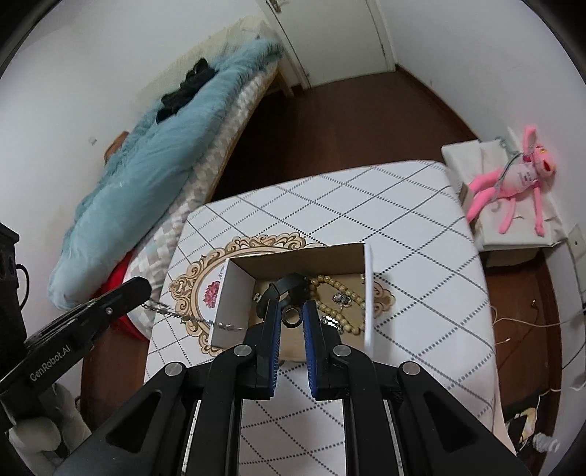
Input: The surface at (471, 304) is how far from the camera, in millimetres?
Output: 198mm, roughly.
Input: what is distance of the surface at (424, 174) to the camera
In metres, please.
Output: Estimated at 0.31m.
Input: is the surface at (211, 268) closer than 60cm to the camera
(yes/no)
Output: yes
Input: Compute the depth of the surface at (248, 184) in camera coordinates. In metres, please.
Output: 1.25m, roughly.
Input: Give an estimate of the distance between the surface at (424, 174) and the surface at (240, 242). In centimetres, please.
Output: Looks like 34cm.
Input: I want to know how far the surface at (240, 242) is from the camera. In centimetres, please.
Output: I'd estimate 40cm.
